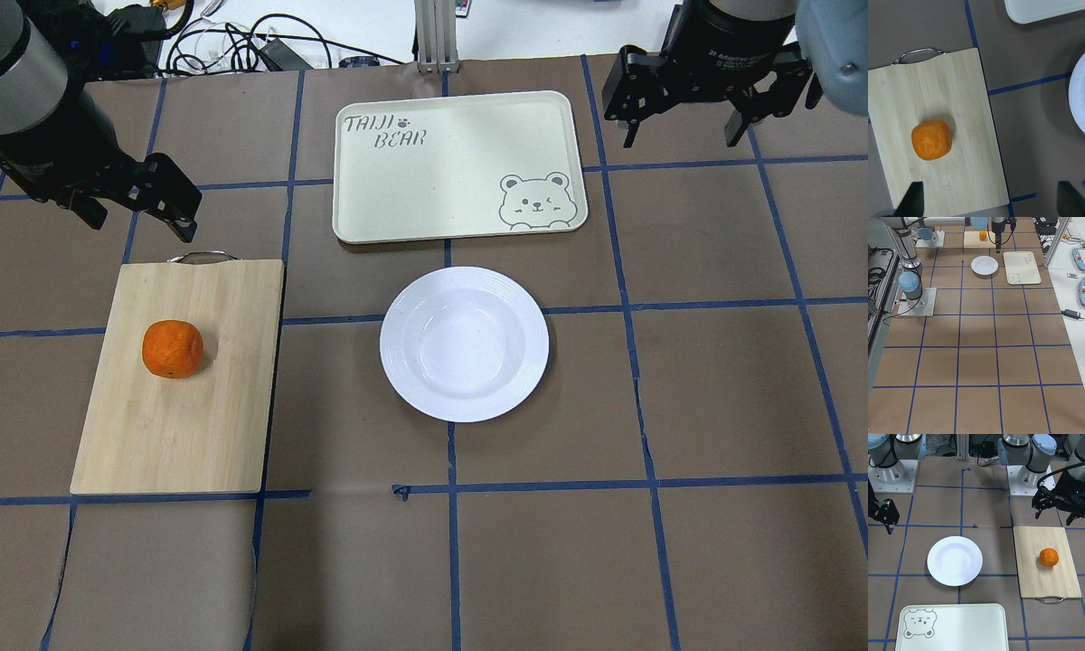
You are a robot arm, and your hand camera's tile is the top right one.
Operator: Is the orange at (931, 139) positioned less than 10 centimetres from the arm's fingertips?
[A] Yes [B] No
Robot: [B] No
